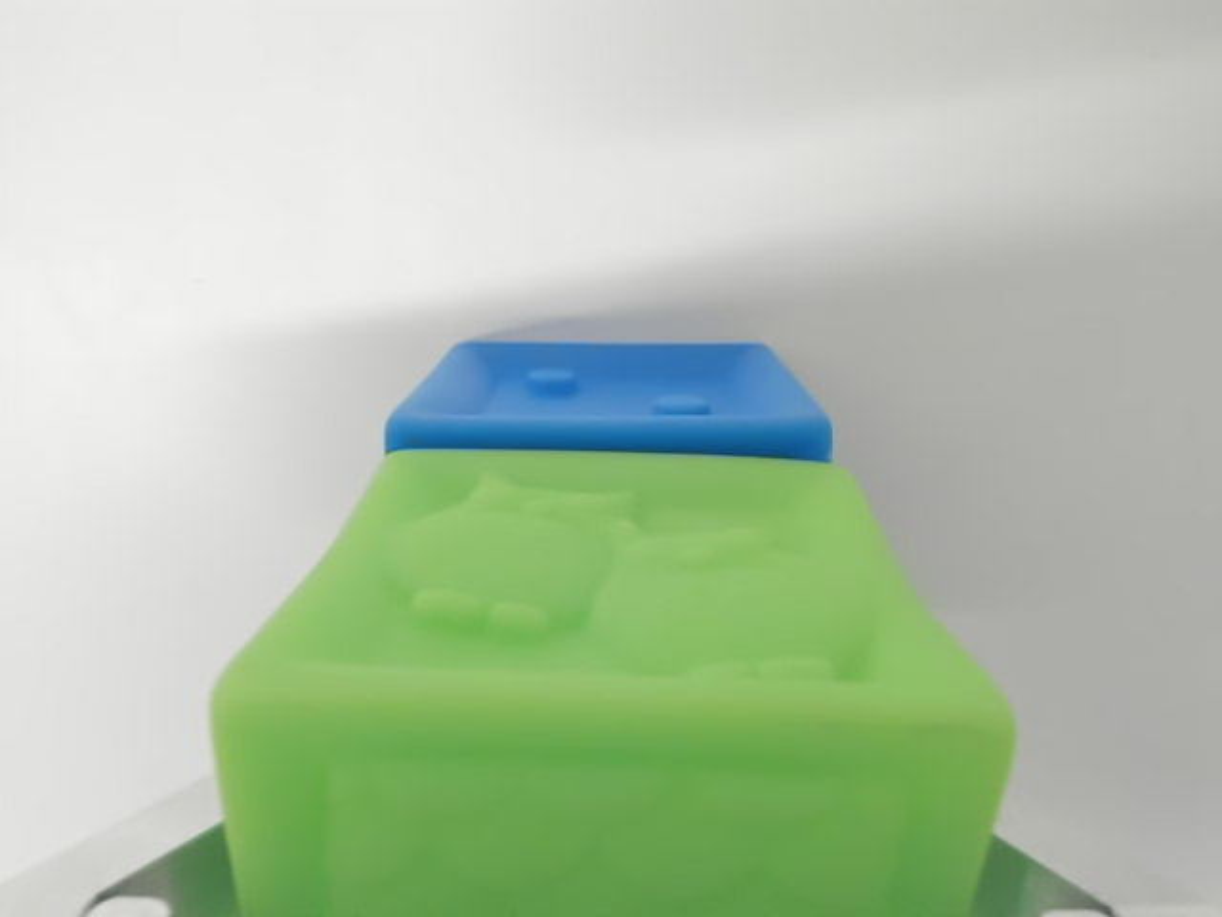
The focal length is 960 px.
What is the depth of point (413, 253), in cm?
15.4
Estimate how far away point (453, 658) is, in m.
0.075
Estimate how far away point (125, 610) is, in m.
0.172
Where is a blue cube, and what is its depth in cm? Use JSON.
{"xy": [715, 400], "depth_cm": 12.8}
